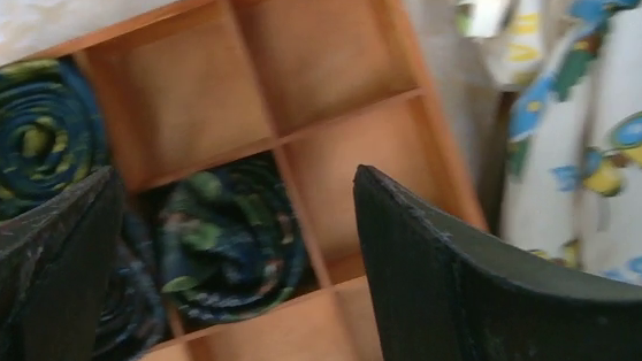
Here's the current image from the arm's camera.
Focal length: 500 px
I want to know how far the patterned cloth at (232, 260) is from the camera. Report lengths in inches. 9.7 inches or so.
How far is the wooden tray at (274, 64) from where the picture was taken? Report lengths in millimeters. Somewhere near 310 millimeters.
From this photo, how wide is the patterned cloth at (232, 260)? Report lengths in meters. I'd estimate 0.071 meters.
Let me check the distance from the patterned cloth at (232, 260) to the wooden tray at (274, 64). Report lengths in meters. Around 0.123 meters.
